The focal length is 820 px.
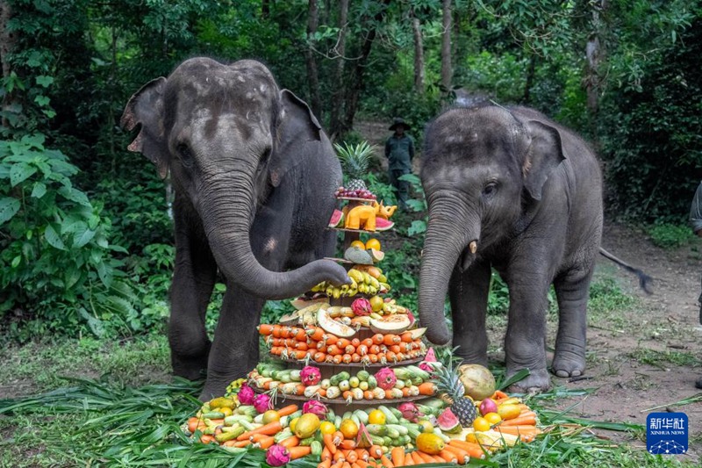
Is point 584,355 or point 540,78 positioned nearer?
point 584,355

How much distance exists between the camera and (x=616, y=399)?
6.66 m

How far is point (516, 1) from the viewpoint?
9266 mm

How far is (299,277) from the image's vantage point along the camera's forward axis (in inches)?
197

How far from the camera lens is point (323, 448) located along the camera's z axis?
4.83m

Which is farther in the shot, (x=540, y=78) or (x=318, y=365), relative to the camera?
(x=540, y=78)

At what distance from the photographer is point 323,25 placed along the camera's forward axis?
9.89 m

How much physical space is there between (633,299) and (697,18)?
6.86 m

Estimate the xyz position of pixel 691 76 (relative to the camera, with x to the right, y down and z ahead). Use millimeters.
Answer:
(6573, -3036, 15938)

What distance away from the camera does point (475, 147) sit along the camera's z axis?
20.8 feet

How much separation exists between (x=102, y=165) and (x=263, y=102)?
20.6 feet

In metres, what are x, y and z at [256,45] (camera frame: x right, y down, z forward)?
(-1.42, -2.84, 12.43)

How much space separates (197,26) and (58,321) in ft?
15.5

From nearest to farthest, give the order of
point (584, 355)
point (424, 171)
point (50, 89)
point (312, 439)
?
1. point (312, 439)
2. point (424, 171)
3. point (584, 355)
4. point (50, 89)

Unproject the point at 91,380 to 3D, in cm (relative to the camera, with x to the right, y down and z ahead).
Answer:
(-214, 121, 680)

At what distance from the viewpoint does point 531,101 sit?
2231cm

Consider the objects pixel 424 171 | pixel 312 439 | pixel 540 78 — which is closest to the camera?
pixel 312 439

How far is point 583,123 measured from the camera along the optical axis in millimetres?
19469

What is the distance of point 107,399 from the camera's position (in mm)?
6160

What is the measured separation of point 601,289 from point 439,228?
6470 mm

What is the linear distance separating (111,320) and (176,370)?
2.49m

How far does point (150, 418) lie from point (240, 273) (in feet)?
4.57

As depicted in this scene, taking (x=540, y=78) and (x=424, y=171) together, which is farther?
(x=540, y=78)
